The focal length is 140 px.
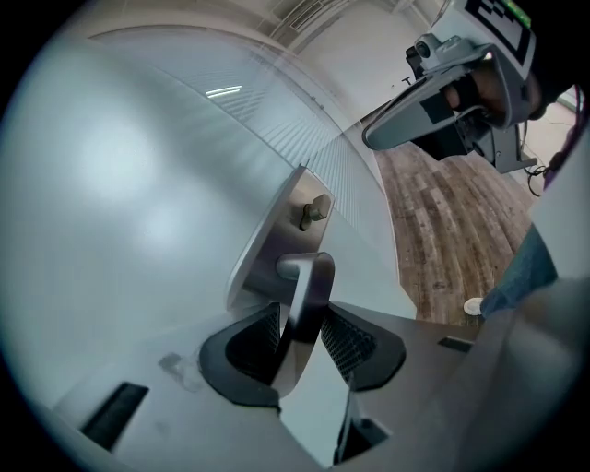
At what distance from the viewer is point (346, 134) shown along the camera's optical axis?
114.0 centimetres

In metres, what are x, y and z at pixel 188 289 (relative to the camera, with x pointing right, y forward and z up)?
(-0.165, 0.172, -0.082)

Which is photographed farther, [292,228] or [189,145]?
[189,145]

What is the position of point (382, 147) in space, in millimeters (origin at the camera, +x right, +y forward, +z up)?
(76, 102, 79)

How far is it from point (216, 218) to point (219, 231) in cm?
2.7

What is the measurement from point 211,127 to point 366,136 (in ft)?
1.14

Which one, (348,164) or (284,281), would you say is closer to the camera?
(284,281)

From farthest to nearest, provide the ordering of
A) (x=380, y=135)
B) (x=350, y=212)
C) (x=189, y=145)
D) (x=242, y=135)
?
(x=350, y=212)
(x=242, y=135)
(x=189, y=145)
(x=380, y=135)

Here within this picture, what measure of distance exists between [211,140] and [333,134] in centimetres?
90.6

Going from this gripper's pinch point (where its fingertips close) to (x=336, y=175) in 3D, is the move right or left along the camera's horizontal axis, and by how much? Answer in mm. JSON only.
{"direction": "right", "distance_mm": 183}

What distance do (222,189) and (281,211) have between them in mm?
192

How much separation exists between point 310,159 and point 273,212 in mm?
474

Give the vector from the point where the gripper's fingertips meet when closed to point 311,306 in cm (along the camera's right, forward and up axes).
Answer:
(0.1, -2.4, 0.6)

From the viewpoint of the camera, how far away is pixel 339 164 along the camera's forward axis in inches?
27.89

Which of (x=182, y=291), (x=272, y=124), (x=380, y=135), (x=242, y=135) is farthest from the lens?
(x=272, y=124)

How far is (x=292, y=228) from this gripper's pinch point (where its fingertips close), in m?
0.07

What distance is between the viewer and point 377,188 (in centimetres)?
117.4

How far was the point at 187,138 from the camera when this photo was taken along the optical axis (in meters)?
0.21

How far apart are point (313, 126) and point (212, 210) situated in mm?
743

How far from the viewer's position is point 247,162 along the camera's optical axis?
0.30 meters

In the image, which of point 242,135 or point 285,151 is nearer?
point 242,135

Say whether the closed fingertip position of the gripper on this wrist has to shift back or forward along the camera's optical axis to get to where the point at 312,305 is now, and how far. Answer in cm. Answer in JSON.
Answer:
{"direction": "back", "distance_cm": 2.4}

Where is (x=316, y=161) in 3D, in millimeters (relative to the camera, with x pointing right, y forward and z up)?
(79, 533, 304)

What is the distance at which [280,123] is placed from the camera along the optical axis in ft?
1.46

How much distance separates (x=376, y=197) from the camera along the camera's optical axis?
3.390 feet

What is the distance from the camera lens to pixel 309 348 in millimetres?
82

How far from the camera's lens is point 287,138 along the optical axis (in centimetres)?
44.1
